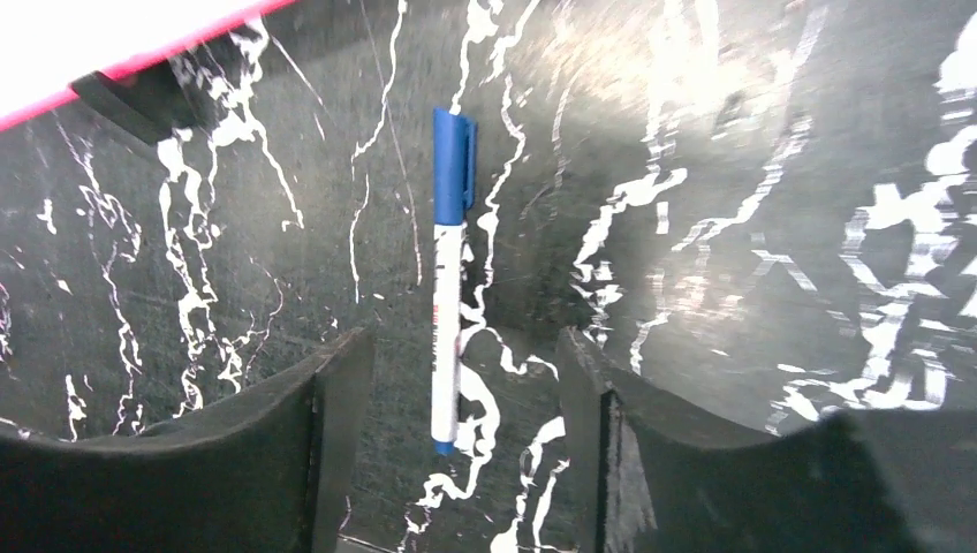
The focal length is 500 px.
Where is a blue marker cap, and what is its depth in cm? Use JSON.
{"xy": [456, 129], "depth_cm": 17.4}
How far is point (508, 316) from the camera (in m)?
0.20
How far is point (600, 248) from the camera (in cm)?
18.6
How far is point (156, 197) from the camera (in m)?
0.22
